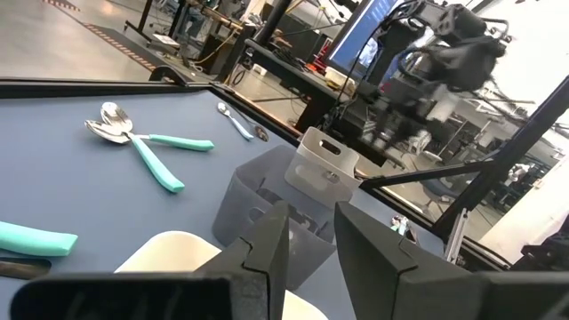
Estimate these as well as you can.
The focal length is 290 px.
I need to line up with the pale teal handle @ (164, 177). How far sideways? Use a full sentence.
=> The left-right offset of the pale teal handle @ (164, 177) with respect to the end effector is 163 mm to the left.
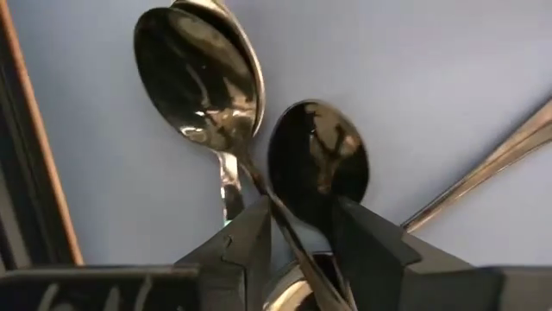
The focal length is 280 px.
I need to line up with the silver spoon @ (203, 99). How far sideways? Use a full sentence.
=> The left-right offset of the silver spoon @ (203, 99) with respect to the end effector is 39 mm to the left.
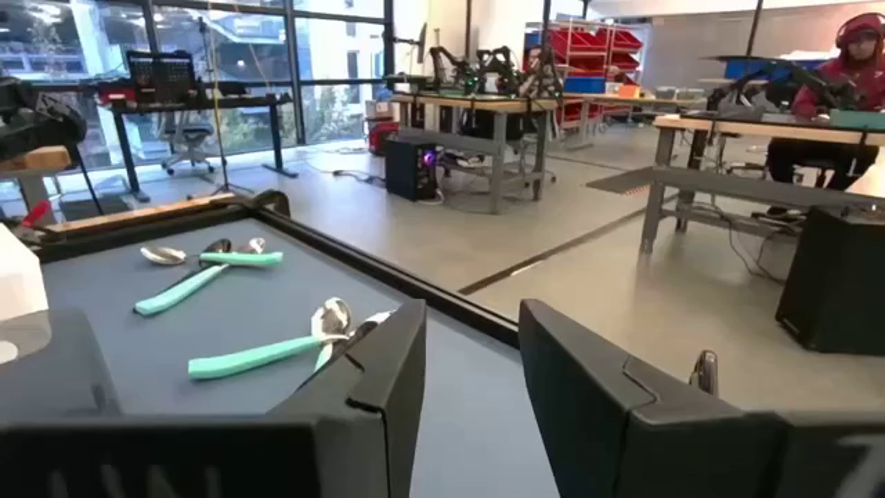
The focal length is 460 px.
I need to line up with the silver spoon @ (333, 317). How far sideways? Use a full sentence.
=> The left-right offset of the silver spoon @ (333, 317) with respect to the end effector is 115 mm to the left.
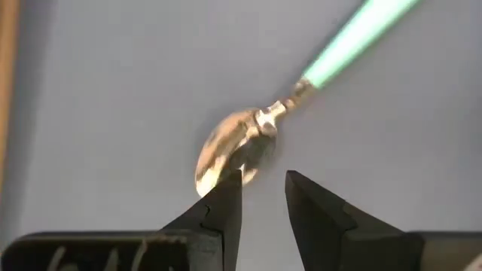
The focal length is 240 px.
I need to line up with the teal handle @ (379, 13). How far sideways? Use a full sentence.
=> The left-right offset of the teal handle @ (379, 13) with respect to the end effector is 59 mm to the right.
